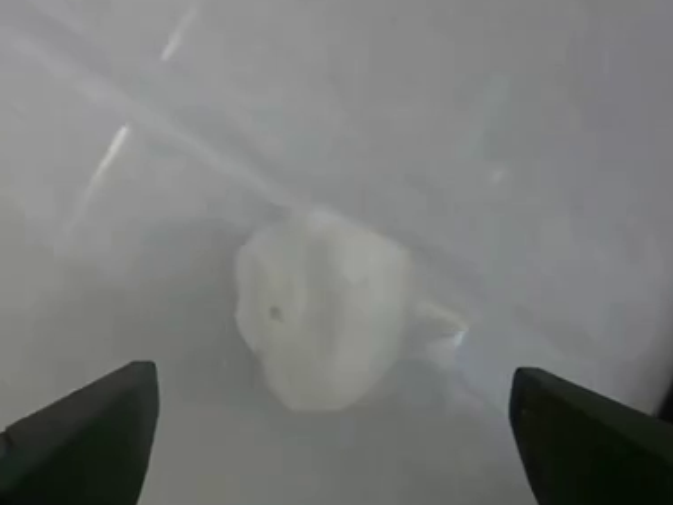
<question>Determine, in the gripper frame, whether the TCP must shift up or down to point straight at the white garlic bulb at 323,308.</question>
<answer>Shift down.</answer>
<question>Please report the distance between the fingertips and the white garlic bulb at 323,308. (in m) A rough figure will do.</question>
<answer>My estimate: 0.09 meters.</answer>
